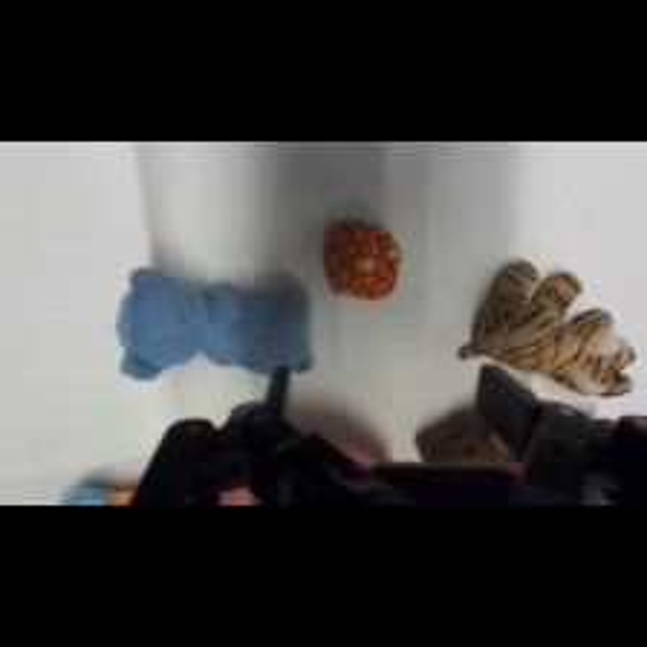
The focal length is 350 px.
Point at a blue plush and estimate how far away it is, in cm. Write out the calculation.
Position in the image: (163, 324)
Opposite edges: (119, 326), (306, 317)
Size in the image = √((306 - 119)² + (326 - 317)²) = 187 px
Actual size ≈ 13.9 cm
Distance = focal length × actual size / size in the image = 350 × 13.9 / 187 = 26.0 cm
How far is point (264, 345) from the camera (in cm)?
28.0
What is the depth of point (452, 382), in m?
0.35
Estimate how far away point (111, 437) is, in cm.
34.2
